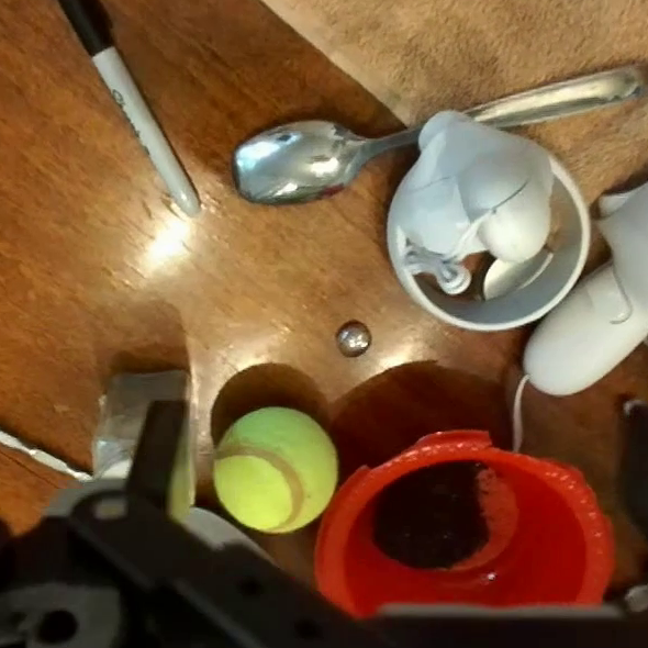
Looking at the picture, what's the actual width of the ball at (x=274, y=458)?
~2.4 inches
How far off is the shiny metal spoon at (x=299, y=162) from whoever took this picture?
~15.3 inches
